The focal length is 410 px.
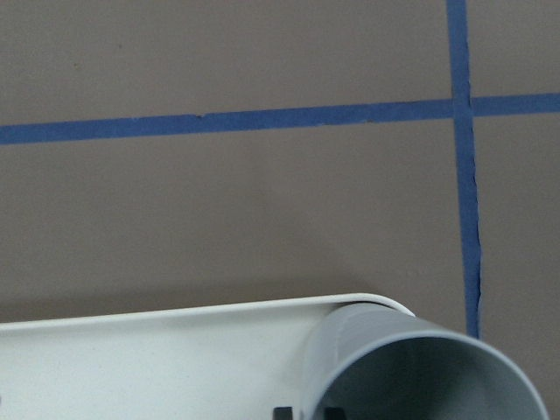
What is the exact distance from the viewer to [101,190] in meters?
0.21

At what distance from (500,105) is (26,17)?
250mm

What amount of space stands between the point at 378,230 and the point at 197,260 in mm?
95

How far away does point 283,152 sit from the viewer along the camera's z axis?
0.21m

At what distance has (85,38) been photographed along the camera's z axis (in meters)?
0.21

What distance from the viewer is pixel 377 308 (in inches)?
7.82

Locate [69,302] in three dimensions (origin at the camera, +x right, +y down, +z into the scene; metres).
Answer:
(-0.109, 0.047, 0.211)

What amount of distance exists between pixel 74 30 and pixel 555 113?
0.25 m

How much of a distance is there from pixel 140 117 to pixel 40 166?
0.06 metres

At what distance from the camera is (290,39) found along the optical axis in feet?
0.69

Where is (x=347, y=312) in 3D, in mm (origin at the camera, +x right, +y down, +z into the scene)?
(33, 49, 199)

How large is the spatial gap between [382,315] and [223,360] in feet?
0.27

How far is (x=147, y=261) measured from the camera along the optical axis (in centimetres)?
21.0

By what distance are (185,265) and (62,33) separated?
0.14 m

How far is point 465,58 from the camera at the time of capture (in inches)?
8.21

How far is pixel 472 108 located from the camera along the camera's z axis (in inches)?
8.21

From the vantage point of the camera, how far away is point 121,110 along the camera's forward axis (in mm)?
211

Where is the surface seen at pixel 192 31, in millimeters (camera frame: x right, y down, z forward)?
(-45, -94, 210)
